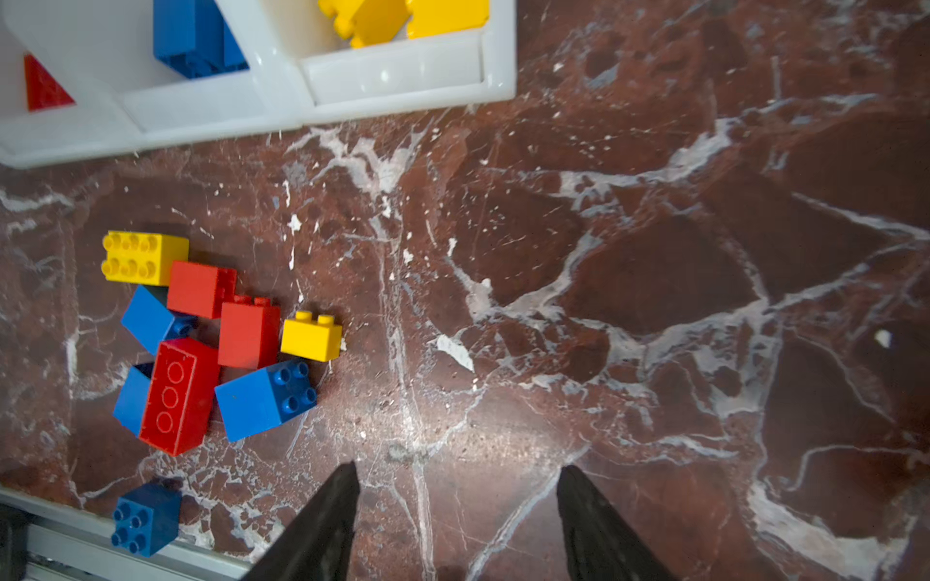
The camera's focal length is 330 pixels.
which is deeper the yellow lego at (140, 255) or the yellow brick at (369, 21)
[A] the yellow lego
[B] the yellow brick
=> A
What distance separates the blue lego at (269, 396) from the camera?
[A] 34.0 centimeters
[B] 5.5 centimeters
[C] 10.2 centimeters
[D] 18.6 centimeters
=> D
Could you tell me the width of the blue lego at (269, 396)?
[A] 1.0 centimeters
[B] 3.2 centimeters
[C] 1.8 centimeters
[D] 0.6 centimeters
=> B
